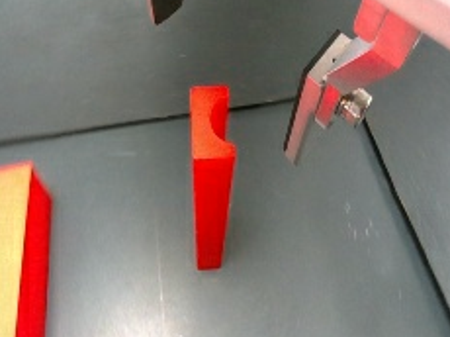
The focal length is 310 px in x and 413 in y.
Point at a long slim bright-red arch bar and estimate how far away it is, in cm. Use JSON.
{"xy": [214, 157], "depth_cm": 16.3}
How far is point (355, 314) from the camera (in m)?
0.271
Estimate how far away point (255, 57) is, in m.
0.353
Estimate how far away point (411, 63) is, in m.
0.336
